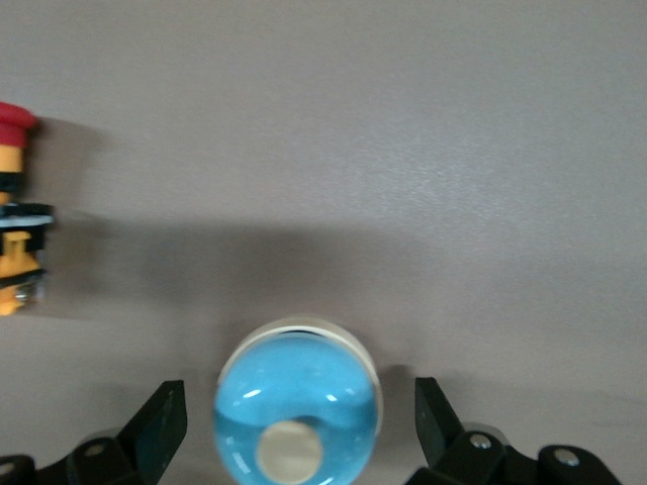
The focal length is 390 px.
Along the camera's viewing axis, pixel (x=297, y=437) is 118 millimetres out.
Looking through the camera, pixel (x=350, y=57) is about 150 millimetres away.
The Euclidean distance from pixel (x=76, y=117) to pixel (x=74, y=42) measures 29 millimetres.
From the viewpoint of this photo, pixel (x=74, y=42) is 150 millimetres away.
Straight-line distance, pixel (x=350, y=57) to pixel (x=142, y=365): 148 millimetres.
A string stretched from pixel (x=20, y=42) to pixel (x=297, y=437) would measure 178 millimetres.
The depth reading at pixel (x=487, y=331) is 156 millimetres.
